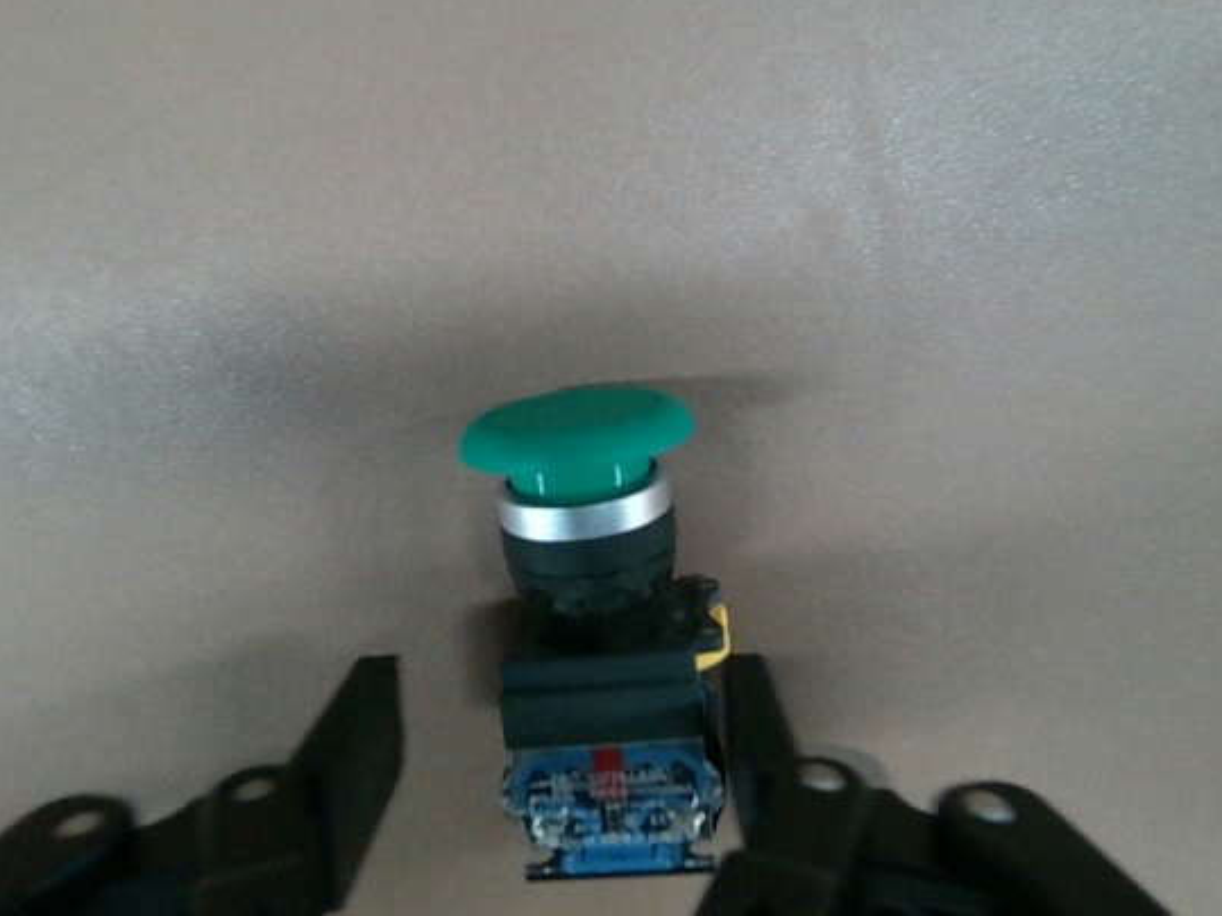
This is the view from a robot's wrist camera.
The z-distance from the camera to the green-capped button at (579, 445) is 13.3 centimeters.
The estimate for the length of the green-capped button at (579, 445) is 3.6 centimeters.
